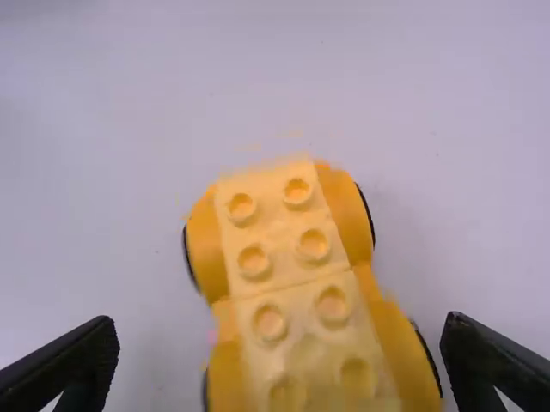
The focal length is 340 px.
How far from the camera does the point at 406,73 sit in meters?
0.170

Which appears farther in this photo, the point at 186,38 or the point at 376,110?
the point at 186,38

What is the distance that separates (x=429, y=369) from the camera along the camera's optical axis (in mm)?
82

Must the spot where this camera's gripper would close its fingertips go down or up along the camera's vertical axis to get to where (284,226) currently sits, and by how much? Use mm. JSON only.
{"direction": "up", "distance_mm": 30}

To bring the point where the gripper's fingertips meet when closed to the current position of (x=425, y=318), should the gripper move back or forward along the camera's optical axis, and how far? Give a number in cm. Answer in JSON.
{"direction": "forward", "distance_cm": 2.1}

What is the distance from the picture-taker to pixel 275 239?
0.305 feet

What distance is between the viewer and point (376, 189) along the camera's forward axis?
141mm

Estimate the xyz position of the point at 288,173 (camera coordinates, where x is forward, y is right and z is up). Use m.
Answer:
(0.102, 0.004, 0.011)

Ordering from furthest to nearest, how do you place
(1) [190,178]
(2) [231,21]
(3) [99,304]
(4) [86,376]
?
(2) [231,21] → (1) [190,178] → (3) [99,304] → (4) [86,376]

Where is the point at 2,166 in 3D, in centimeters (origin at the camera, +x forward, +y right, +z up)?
(16.8, -13.8, 2.2)

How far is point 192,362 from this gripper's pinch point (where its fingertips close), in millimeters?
41

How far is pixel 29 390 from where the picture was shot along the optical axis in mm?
64

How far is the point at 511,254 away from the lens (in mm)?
123

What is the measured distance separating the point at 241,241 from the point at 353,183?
0.041 metres

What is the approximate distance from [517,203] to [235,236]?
0.372 feet

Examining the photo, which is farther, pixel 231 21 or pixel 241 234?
pixel 231 21

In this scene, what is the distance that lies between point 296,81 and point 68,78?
13.4cm

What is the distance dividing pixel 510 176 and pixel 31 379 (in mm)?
168

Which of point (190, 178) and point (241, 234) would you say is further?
point (190, 178)

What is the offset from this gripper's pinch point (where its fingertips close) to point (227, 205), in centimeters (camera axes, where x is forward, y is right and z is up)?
(0.4, -1.5, 3.6)

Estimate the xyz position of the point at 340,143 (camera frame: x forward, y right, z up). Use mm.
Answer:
(154, 29, 30)

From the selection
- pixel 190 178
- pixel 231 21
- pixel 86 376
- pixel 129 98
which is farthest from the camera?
pixel 231 21

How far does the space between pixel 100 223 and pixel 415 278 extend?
0.131 metres

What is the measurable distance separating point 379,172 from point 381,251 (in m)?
0.036

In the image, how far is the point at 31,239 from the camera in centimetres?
14.6

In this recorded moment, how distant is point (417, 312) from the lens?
117 mm

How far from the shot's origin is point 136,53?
0.199m
